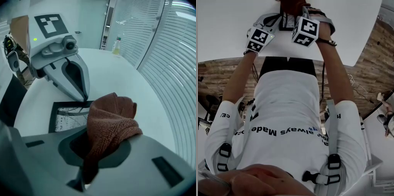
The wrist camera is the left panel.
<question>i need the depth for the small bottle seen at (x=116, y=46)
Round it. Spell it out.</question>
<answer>Forty-five centimetres</answer>
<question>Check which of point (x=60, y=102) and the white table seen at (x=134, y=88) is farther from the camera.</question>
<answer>The white table seen at (x=134, y=88)</answer>
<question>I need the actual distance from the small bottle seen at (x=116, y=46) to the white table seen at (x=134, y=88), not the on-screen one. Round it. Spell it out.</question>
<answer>Fifty-three centimetres</answer>
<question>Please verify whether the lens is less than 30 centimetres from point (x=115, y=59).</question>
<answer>No</answer>
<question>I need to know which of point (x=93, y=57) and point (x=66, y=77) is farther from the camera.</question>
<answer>Point (x=93, y=57)</answer>
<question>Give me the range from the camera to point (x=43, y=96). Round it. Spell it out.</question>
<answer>Fourteen centimetres</answer>
